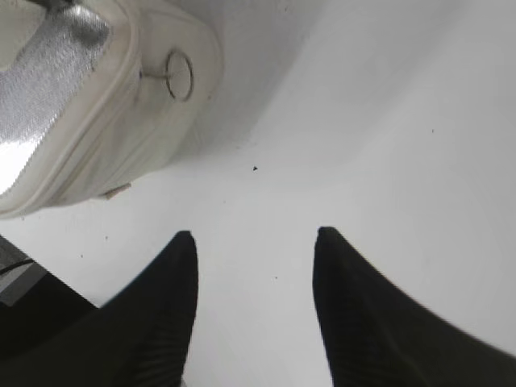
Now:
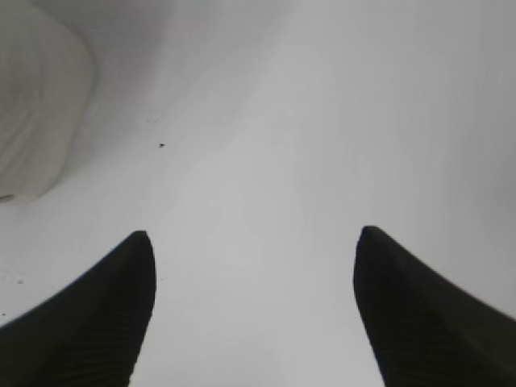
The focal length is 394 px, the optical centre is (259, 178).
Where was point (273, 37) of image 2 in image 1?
[390, 95]
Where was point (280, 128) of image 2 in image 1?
[363, 189]
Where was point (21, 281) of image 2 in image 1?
[100, 238]
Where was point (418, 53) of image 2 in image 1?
out of view
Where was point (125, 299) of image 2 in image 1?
on the gripper
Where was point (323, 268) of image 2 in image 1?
hidden
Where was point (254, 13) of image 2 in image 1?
[379, 63]
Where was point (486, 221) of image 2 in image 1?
out of view
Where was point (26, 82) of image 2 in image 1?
[134, 124]
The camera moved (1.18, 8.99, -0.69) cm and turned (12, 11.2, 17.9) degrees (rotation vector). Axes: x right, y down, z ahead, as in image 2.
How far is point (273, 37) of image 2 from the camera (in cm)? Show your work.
Match in image 1: (390, 95)
Lens distortion: small
Without the rotation = (390, 95) rotated by (-12, -11.2, -17.9) degrees = (290, 157)
Disparity in y = 157 - 37 = 120 px
Pixels from centre = 157 - 178 = -21 px
Depth = (focal length * move down - pixels from centre * move ahead) / disparity = (394 * 8.99 - (-21) * (-0.69)) / 120 = (3542.06 - 14.49) / 120 = 3527.57 / 120 = 29.4 cm
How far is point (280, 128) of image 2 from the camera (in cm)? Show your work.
Match in image 1: (363, 189)
Lens distortion: small
Without the rotation = (363, 189) rotated by (-12, -11.2, -17.9) degrees = (297, 250)
Disparity in y = 250 - 128 = 122 px
Pixels from centre = 250 - 178 = 72 px
Depth = (focal length * move down - pixels from centre * move ahead) / disparity = (394 * 8.99 - 72 * (-0.69)) / 122 = (3542.06 - (-49.68)) / 122 = 3591.74 / 122 = 29.4 cm
